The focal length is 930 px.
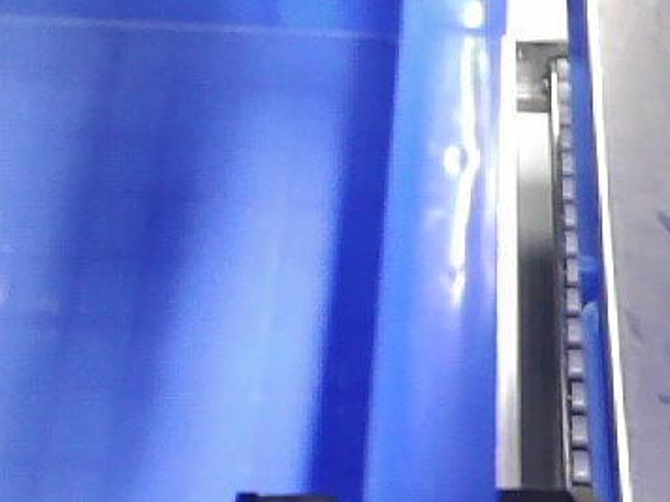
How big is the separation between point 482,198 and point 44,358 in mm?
196

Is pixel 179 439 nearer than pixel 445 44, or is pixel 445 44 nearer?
pixel 445 44

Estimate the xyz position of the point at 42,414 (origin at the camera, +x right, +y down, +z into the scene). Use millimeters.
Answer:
(-84, 48, 273)

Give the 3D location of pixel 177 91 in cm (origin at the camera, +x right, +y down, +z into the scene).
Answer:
(-5.1, -5.2, 30.8)

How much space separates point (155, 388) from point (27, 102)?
0.111 metres

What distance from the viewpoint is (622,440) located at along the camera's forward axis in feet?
0.888

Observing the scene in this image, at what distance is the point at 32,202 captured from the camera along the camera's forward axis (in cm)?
30.5

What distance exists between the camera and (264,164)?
0.292 meters

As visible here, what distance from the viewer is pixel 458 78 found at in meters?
0.129

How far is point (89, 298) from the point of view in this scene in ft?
0.954

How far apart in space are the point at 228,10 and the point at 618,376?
0.176 metres

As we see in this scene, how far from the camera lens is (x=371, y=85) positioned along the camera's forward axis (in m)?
0.331

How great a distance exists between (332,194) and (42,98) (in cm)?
10.1

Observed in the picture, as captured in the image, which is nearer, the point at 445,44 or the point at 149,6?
the point at 445,44

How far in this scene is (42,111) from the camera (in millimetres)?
315

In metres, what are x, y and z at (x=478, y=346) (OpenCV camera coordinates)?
(0.017, 0.011, 0.106)

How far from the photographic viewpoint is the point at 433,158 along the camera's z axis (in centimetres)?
12.2

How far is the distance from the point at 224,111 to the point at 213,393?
92mm

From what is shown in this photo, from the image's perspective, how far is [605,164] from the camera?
0.320 metres

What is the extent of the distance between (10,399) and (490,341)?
0.676 ft

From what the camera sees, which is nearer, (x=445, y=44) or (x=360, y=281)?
(x=445, y=44)
